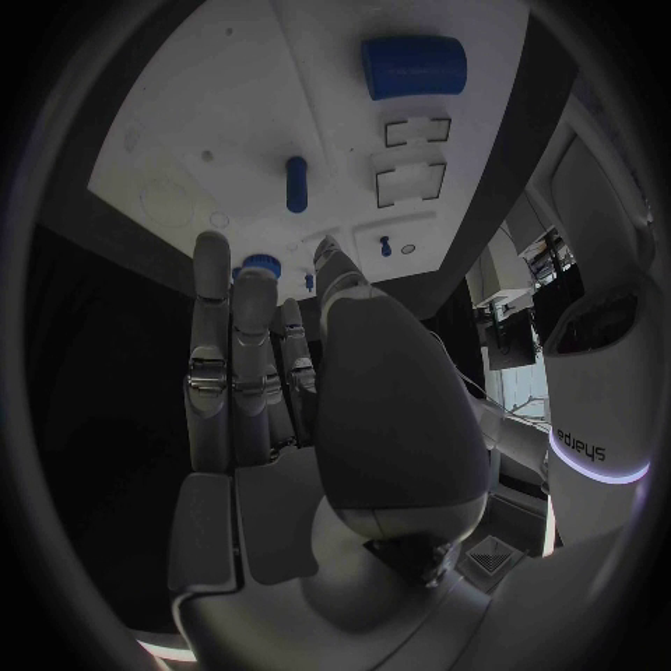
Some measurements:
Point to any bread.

I don't see the bread anywhere in the frame.

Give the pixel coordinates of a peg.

(295, 183)

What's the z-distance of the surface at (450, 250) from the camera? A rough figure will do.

286 mm

